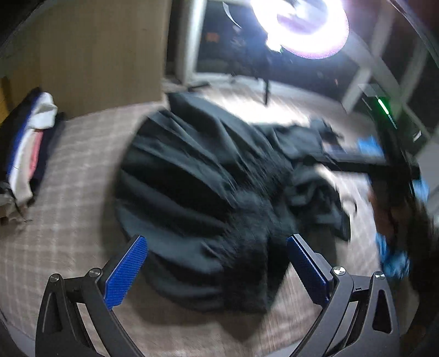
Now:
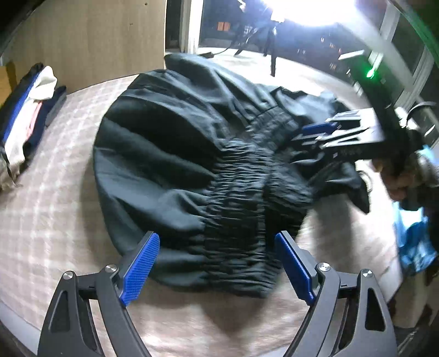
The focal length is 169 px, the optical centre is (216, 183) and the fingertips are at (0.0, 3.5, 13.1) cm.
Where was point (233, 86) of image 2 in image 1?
[236, 135]
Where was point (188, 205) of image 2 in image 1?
[207, 250]
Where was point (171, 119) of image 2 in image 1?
[184, 177]
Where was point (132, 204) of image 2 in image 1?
[160, 253]
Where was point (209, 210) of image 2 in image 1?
[224, 253]
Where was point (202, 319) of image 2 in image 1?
[220, 333]
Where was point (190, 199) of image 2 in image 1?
[208, 246]
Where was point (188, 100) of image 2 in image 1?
[198, 157]
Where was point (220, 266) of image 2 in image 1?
[234, 293]
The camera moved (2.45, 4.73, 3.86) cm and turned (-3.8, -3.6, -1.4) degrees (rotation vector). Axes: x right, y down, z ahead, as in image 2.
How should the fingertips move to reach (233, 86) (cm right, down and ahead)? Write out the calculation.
In image 1: (236, 135)
Lens distortion: too large to triangulate
Estimated depth ≈ 19.4 cm
Right of the camera ≈ 2.2 cm
Down from the camera ≈ -12.6 cm
From the fingertips = (right, down, depth) − fingertips = (2.2, -12.6, 19.4) − (0.0, 3.5, 13.1) = (2.2, -16.1, 6.3) cm
Would the fingertips close on that exact spot? no
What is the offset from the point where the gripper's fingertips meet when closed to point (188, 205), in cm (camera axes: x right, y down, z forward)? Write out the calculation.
In image 1: (207, 250)
Lens distortion: too large to triangulate
Estimated depth ≈ 13.5 cm
Right of the camera = (x − centre x) × depth ÷ focal length = (188 − 216) × 13.5 ÷ 169 = -2.2 cm
Down from the camera = (y − centre y) × depth ÷ focal length = (205 − 183) × 13.5 ÷ 169 = 1.8 cm
From the fingertips = (right, down, depth) − fingertips = (-2.2, 1.8, 13.5) − (0.0, 3.5, 13.1) = (-2.2, -1.7, 0.4) cm
Would the fingertips close on that exact spot? maybe
